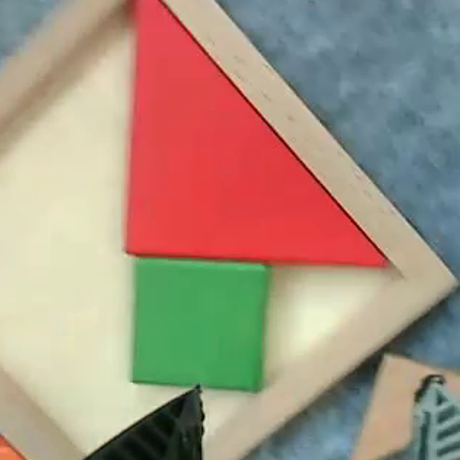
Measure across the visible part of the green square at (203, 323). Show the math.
Actual size ≈ 3.6 cm
Edge pixels: (132, 318), (265, 328)
Apparent size = √((265 - 132)² + (328 - 318)²) = 133 px
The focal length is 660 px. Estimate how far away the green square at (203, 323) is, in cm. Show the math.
Depth = focal length × actual size / apparent size = 660 × 3.6 / 133 = 17.9 cm
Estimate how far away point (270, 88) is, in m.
0.163
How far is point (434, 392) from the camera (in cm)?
11.9
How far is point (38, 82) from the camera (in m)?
0.170
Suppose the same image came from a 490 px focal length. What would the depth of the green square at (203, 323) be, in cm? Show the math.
Depth = focal length × actual size / apparent size = 490 × 3.6 / 133 = 13.3 cm
